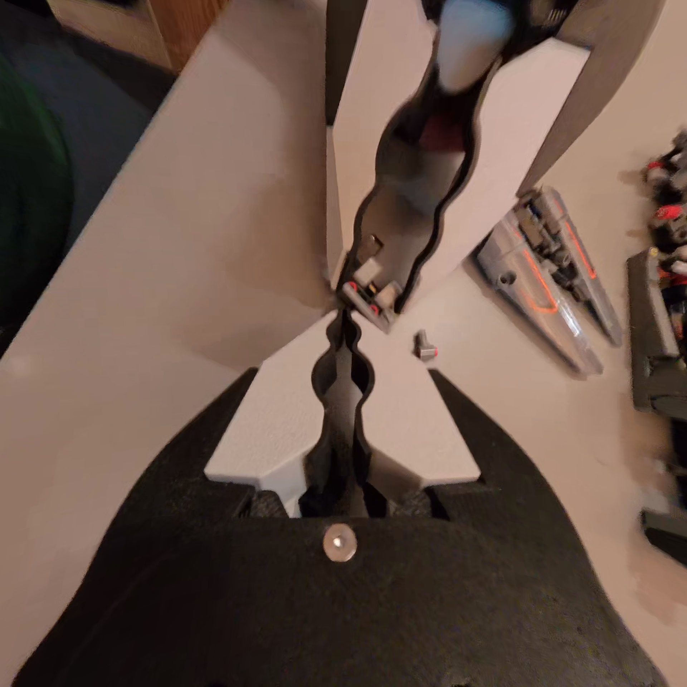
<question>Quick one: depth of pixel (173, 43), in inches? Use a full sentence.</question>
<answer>Pixel (173, 43) lies at roughly 19 in from the camera.</answer>
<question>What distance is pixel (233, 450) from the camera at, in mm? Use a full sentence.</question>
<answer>The distance from the camera to pixel (233, 450) is 69 mm.</answer>
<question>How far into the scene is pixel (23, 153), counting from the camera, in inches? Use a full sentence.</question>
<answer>Pixel (23, 153) lies at roughly 6 in from the camera.</answer>
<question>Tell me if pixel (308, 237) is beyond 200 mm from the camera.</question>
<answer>no</answer>
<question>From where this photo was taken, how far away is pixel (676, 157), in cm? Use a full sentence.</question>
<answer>The estimated depth of pixel (676, 157) from the camera is 21 cm.</answer>
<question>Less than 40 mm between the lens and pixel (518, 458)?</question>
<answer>no</answer>
